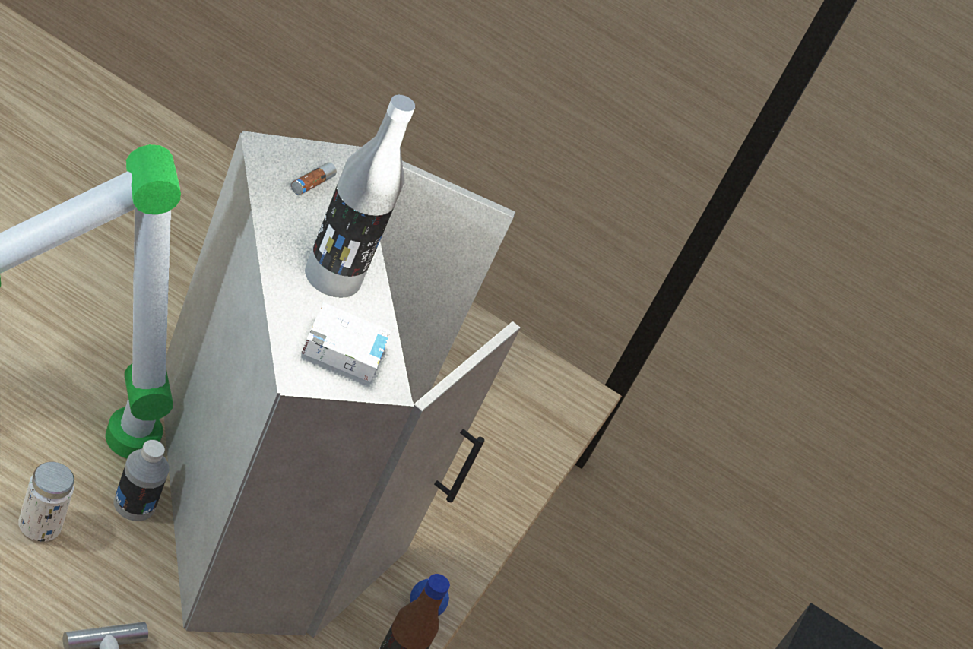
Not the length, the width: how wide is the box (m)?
0.09
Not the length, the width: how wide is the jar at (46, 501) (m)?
0.06
